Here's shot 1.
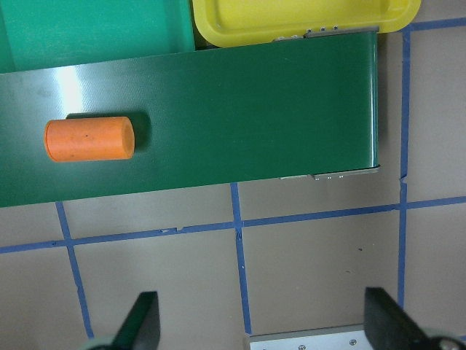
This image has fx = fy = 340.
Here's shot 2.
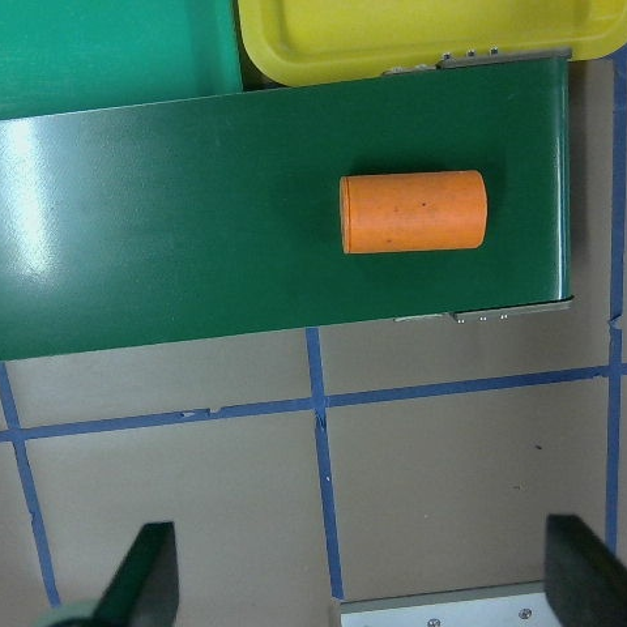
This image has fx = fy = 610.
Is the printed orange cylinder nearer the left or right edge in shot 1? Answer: left
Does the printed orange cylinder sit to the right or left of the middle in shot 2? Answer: right
